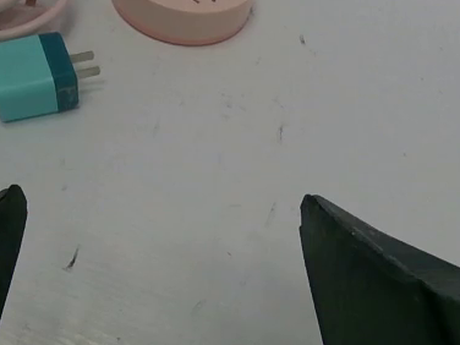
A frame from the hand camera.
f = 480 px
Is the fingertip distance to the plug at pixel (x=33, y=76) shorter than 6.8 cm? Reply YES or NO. NO
